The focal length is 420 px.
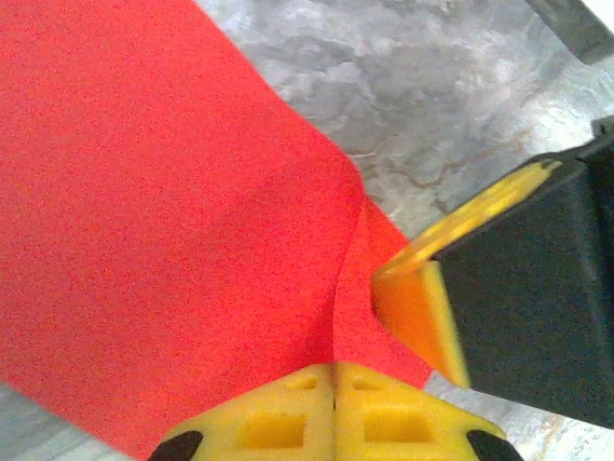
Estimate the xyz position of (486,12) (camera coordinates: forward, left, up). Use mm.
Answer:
(166, -73, 88)

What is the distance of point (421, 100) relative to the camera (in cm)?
15.1

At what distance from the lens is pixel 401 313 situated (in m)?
0.12

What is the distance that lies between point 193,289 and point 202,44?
0.219 ft

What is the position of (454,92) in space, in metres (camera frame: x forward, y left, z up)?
(0.158, -0.056, 0.053)

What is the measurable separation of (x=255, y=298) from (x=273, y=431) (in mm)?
51

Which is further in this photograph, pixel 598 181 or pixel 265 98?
pixel 265 98

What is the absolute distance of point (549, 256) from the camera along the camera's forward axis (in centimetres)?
8.9

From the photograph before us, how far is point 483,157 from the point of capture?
16.4 cm

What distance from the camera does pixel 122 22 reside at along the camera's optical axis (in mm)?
108

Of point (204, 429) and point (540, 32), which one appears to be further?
point (540, 32)

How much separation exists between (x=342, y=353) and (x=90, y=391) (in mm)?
69

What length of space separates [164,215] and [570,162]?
0.10m

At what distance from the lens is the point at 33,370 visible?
99mm

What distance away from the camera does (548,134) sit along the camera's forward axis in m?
0.18

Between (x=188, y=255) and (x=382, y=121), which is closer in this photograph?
(x=188, y=255)

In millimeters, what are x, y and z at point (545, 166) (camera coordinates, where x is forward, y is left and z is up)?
(109, -64, 17)

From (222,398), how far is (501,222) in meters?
0.09

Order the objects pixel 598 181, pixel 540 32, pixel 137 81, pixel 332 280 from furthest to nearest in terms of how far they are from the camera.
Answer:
pixel 540 32
pixel 332 280
pixel 137 81
pixel 598 181

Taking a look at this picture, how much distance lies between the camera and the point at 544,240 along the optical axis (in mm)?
88

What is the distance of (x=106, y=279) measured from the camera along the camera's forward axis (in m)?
0.11

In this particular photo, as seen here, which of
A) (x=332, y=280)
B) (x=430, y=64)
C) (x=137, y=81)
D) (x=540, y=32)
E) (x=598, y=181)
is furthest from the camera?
(x=540, y=32)

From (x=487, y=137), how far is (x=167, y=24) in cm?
12.2
